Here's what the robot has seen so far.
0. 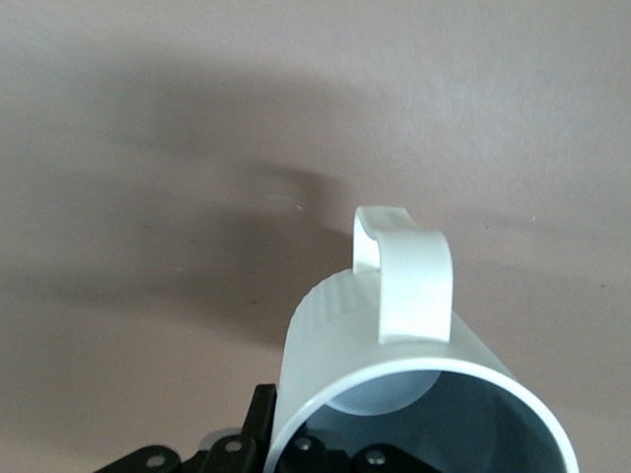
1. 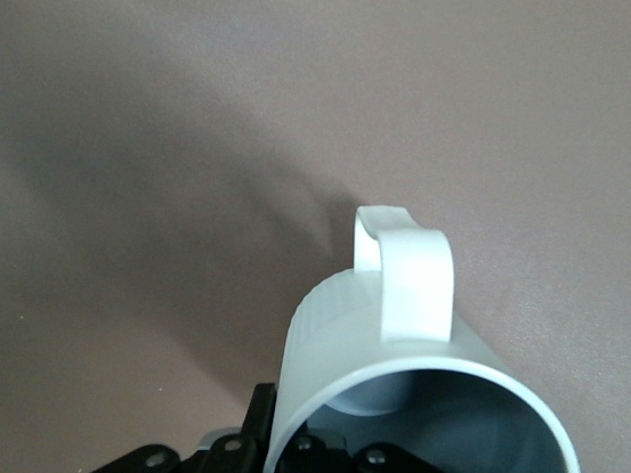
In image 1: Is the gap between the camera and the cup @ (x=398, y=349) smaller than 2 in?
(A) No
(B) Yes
(A) No
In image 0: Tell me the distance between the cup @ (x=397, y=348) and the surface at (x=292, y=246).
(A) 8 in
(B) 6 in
(B) 6 in
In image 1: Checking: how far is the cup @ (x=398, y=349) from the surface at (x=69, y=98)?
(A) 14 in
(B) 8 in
(B) 8 in
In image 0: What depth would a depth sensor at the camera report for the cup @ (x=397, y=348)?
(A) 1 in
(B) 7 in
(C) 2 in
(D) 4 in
(D) 4 in
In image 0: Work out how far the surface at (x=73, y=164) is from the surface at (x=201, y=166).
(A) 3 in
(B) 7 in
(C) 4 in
(A) 3 in
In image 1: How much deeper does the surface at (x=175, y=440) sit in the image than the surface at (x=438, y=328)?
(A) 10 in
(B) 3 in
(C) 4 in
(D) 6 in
(C) 4 in
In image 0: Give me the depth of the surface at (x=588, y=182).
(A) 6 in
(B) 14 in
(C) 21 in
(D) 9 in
(D) 9 in
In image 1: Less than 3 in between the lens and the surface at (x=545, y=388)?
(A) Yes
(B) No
(B) No
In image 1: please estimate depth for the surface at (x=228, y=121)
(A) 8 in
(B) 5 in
(A) 8 in
